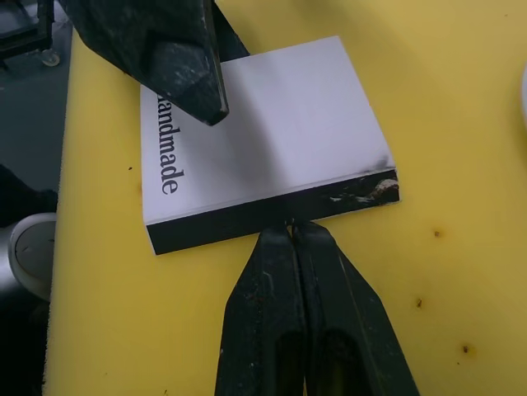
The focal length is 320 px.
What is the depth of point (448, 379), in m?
0.085
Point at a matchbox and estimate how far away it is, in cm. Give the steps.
Position in the image: (263, 165)
Endpoints: (142, 168), (374, 117)
Span in pixels = √((374 − 142)² + (168 − 117)²) = 238 px
Actual span ≈ 8.4 cm
Depth = focal length × actual span ÷ span in pixels = 320 × 8.4 ÷ 238 = 11.3 cm
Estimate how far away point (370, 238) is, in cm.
10.4
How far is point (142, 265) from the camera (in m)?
0.109
